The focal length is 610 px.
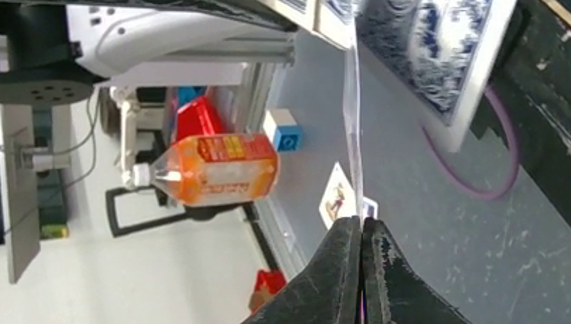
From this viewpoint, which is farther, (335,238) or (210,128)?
(210,128)

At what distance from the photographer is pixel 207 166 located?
0.87 metres

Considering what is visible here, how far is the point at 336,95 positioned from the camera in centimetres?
75.3

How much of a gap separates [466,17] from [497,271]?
1.333ft

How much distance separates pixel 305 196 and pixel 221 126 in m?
0.43

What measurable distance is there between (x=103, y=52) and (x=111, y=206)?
1.94m

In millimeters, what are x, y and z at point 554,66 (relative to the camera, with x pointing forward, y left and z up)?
(434, -201, 71)

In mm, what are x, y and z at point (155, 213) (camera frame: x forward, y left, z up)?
(2494, 500, -201)

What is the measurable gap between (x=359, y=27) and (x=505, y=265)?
14.53 inches

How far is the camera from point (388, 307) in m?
0.09

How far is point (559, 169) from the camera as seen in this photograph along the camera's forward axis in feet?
1.43

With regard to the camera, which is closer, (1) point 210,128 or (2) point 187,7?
(2) point 187,7

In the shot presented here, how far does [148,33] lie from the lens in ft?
1.65

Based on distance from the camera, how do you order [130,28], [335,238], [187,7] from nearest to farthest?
[335,238]
[187,7]
[130,28]

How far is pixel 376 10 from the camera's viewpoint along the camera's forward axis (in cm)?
18.1

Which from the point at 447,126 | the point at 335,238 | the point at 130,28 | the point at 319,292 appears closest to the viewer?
the point at 319,292

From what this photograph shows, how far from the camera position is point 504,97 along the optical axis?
0.48 metres

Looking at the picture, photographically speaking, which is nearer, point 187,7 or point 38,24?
point 187,7

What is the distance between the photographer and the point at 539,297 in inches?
18.18

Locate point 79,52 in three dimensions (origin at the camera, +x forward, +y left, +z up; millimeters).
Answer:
(504, 160, 86)

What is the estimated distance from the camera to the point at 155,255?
9.956 feet

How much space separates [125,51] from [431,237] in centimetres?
32.6

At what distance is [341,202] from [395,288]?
66.8cm
